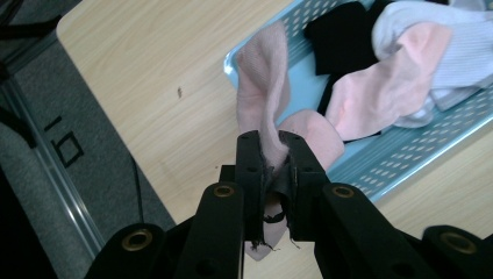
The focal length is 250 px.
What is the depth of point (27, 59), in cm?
111.3
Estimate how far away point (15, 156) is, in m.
1.11
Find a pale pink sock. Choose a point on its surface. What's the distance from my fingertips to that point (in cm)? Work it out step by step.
Where the fingertips would meet: at (268, 156), depth ≈ 11.4 cm
Pale pink sock: at (379, 93), depth ≈ 29.2 cm
Ahead = object depth − fingertip depth = 29.2 − 11.4 = 17.8 cm
Right of the fingertips ≈ 14.5 cm
Down from the fingertips ≈ -6.1 cm
Distance = √(ahead² + right² + down²) = √(17.8² + 14.5² + (-6.1)²) = 23.8 cm
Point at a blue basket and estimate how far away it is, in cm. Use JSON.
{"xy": [384, 158], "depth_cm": 31.2}
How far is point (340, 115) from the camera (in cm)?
31.5
